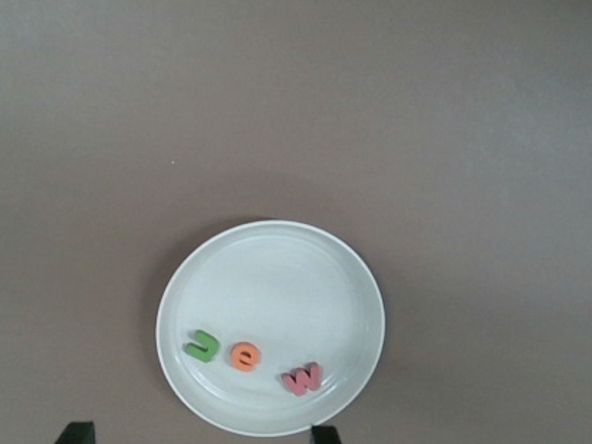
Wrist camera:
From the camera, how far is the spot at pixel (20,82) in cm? about 42.9 centimeters
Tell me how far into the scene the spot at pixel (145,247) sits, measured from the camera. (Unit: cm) about 46.9 centimeters
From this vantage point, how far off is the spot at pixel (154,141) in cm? about 45.4 centimeters
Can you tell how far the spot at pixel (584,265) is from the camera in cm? about 53.7 centimeters
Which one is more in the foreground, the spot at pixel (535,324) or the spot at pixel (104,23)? the spot at pixel (104,23)
